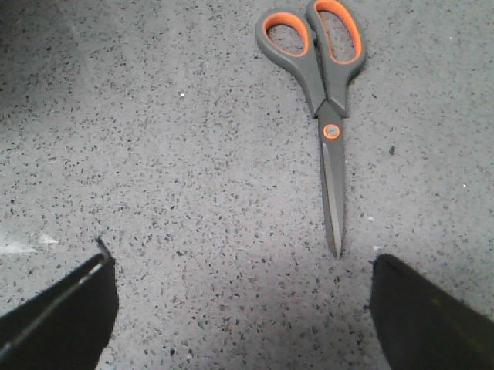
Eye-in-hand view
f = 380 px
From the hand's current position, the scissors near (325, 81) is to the right.
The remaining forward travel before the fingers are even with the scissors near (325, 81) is 6.7in.
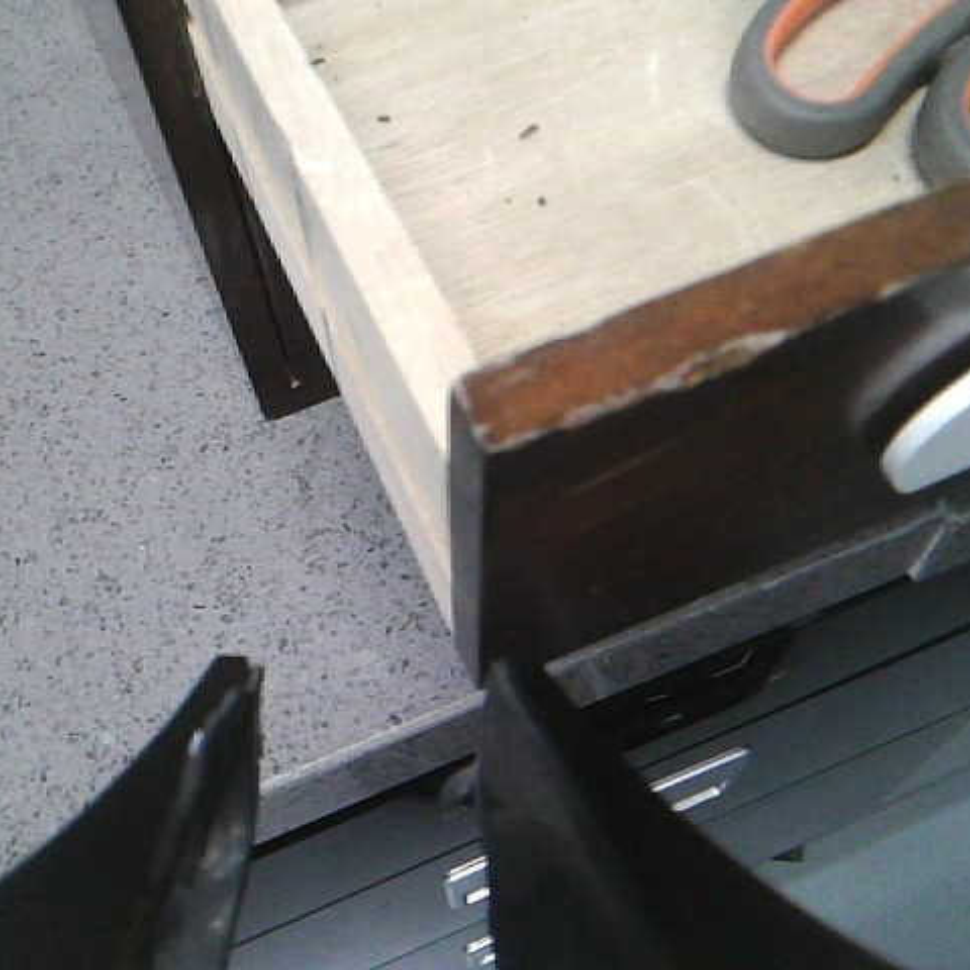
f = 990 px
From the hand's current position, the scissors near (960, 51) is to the right.
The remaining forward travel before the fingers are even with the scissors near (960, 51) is 4.3in.
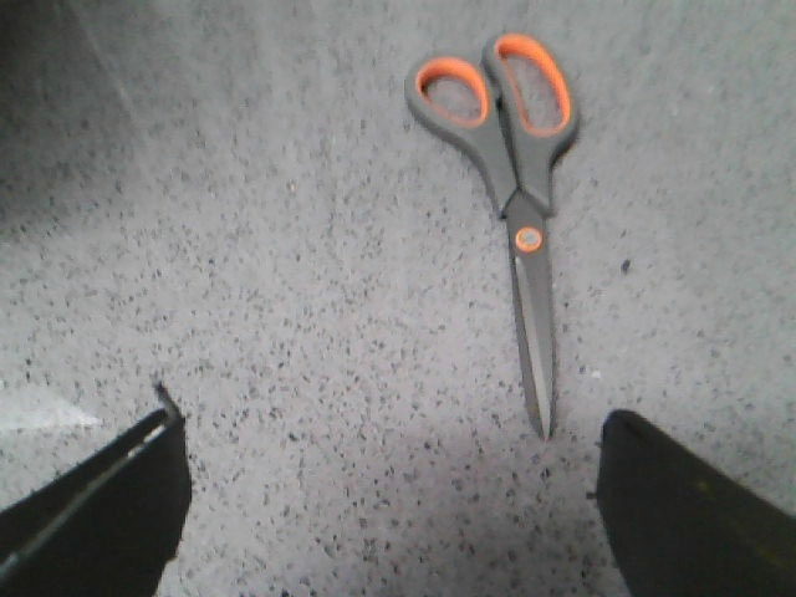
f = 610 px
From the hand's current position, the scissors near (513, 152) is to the right.
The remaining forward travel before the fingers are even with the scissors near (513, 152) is 7.0in.
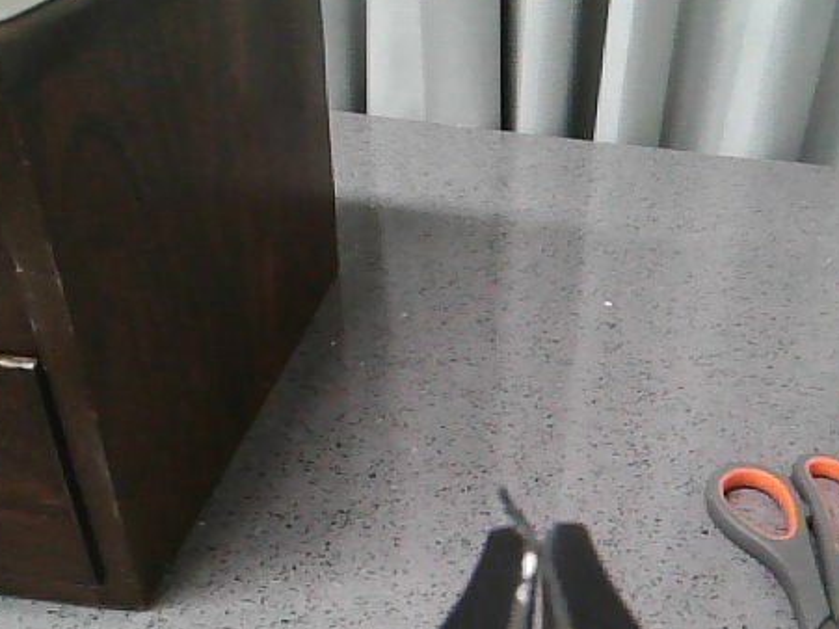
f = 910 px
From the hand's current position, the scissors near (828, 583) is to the right.
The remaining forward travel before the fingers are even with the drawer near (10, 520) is 6.8in.
